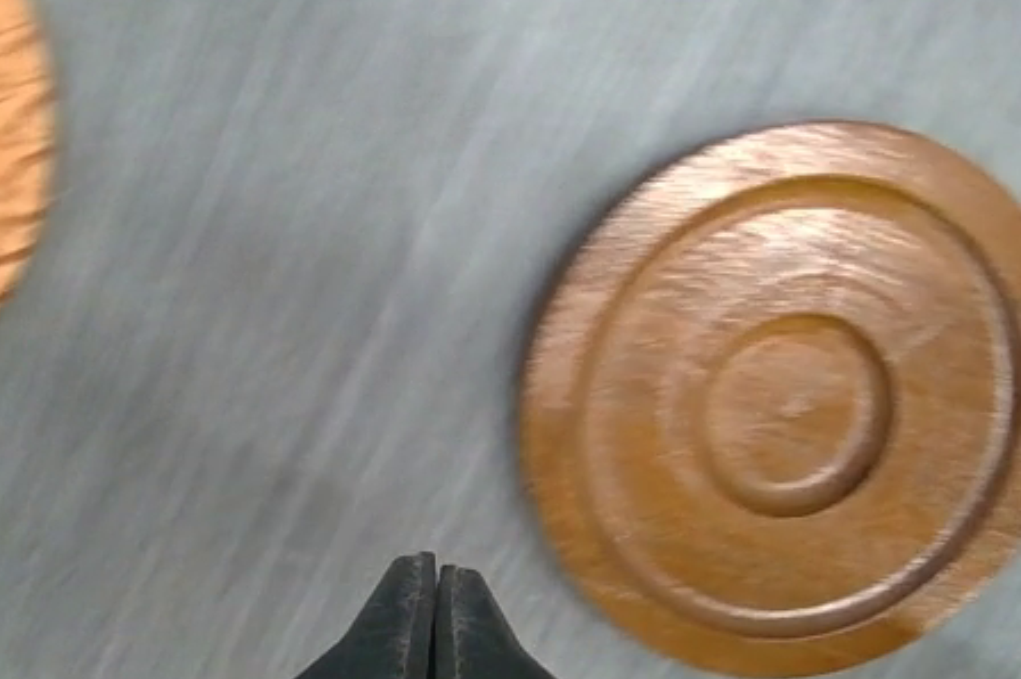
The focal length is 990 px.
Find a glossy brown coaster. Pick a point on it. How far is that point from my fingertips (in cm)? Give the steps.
Where the fingertips would meet: at (432, 591), depth ~ 14.9 cm
Glossy brown coaster: at (798, 386), depth ~ 19.6 cm
Forward = object depth - fingertip depth = 19.6 - 14.9 = 4.7 cm
Right of the fingertips ~ 7.2 cm
Down from the fingertips ~ -3.6 cm
Total distance = sqrt(forward**2 + right**2 + down**2) = sqrt(4.7**2 + 7.2**2 + (-3.6)**2) = 9.3 cm
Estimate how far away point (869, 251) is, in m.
0.189
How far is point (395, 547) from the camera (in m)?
0.201
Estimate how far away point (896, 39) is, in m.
0.181
